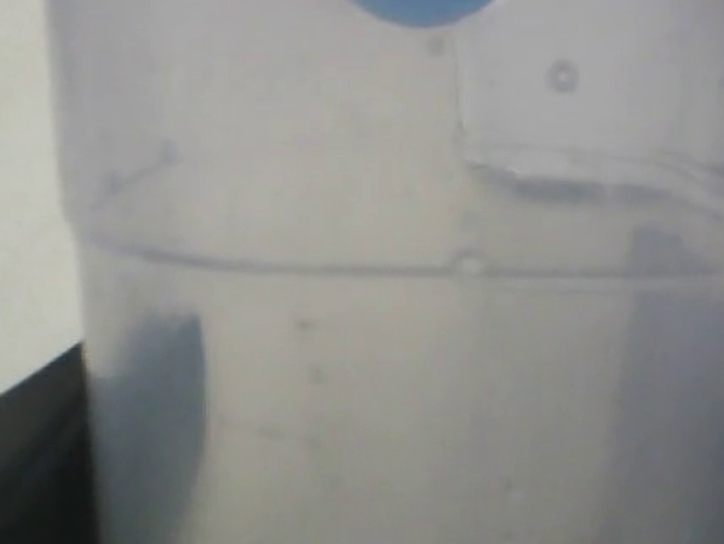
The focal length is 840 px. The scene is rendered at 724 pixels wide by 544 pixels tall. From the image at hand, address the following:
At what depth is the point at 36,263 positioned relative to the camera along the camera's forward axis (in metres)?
0.265

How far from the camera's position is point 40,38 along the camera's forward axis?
361mm

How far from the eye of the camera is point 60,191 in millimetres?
294

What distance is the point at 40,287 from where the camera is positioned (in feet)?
0.847

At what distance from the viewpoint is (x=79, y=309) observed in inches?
9.93
